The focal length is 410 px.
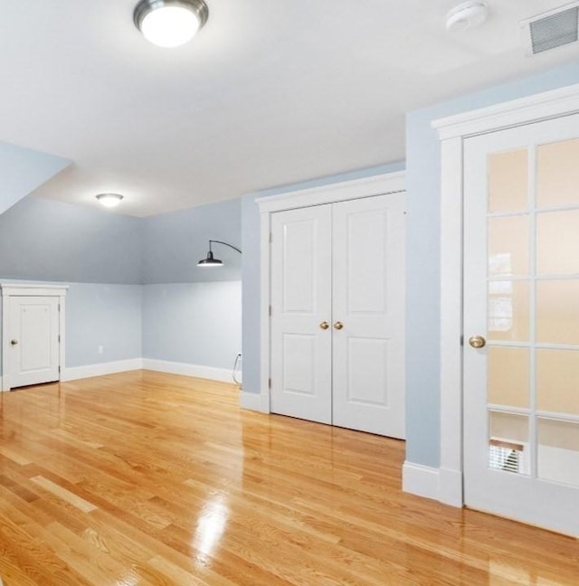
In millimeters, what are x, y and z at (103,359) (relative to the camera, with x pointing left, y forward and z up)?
(2892, 6367, -1034)

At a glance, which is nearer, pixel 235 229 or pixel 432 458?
pixel 432 458

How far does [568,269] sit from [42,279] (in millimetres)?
5998

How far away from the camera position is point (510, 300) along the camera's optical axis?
2.25 metres

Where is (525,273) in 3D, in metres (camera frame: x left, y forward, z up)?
(-1.27, 2.21, 0.11)

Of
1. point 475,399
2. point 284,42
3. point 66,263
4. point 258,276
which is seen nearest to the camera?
point 284,42

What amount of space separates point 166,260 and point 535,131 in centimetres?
502

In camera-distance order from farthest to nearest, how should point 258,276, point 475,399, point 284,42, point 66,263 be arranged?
point 66,263 → point 258,276 → point 475,399 → point 284,42

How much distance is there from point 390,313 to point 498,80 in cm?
189

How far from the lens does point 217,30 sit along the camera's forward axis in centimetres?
177

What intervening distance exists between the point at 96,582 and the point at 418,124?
2.89m

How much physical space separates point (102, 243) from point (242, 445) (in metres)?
3.78

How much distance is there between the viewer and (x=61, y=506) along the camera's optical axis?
7.57 feet

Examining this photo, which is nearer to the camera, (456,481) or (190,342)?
(456,481)

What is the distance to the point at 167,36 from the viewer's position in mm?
1700

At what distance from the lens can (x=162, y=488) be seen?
2553 mm

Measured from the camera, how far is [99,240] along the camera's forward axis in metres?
5.61

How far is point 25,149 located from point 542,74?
11.4ft

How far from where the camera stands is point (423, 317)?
8.21 feet

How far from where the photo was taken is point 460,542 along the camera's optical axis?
2.00 metres

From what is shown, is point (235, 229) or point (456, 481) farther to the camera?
point (235, 229)

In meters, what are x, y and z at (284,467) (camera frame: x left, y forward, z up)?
(0.04, 2.89, -1.24)

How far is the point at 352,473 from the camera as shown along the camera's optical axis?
2.80 m
